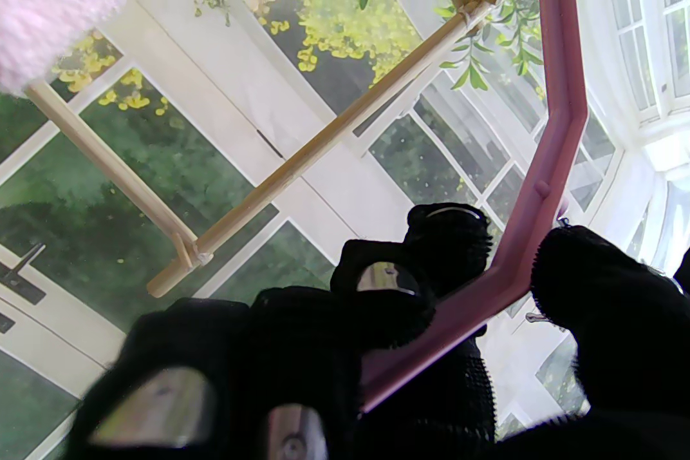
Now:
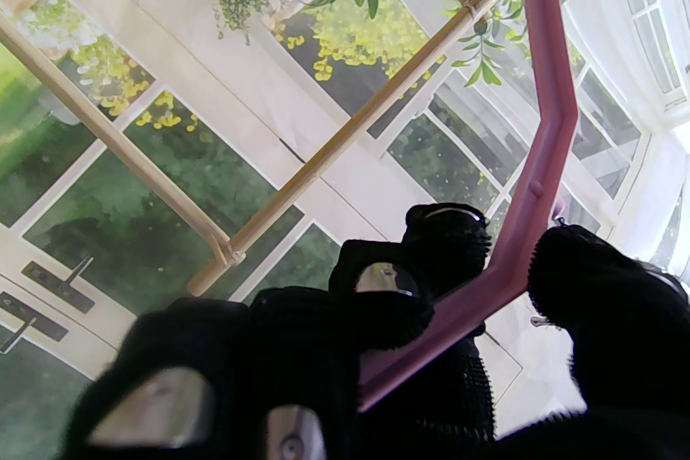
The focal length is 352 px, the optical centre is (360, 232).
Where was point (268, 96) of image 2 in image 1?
[246, 83]
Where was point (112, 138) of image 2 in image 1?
[66, 121]
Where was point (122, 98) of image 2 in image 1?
[84, 73]
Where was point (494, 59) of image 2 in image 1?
[482, 63]
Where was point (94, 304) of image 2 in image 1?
[45, 295]
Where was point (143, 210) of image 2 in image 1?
[104, 198]
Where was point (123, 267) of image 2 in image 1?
[79, 256]
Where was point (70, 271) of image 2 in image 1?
[19, 259]
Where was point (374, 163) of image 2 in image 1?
[355, 162]
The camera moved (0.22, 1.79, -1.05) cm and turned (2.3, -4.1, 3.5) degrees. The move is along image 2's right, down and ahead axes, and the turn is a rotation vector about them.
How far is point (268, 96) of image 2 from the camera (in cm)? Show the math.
In image 1: (246, 83)
Lens distortion: small
Corrected for the turn = (246, 83) rotated by (-2.3, 4.1, -3.5) degrees = (267, 108)
Disparity in y = 108 - 96 = 12 px
Pixels from centre = 108 - 232 = -124 px
Depth = (focal length * move down - pixels from centre * move ahead) / disparity = (352 * 1.79 - (-124) * (-1.05)) / 12 = (630.08 - 130.2) / 12 = 499.88 / 12 = 41.7 cm
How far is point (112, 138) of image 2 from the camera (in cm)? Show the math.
In image 1: (66, 121)
Lens distortion: small
Corrected for the turn = (66, 121) rotated by (-2.3, 4.1, -3.5) degrees = (104, 158)
Disparity in y = 158 - 138 = 20 px
Pixels from centre = 158 - 232 = -74 px
Depth = (focal length * move down - pixels from centre * move ahead) / disparity = (352 * 1.79 - (-74) * (-1.05)) / 20 = (630.08 - 77.7) / 20 = 552.38 / 20 = 27.6 cm
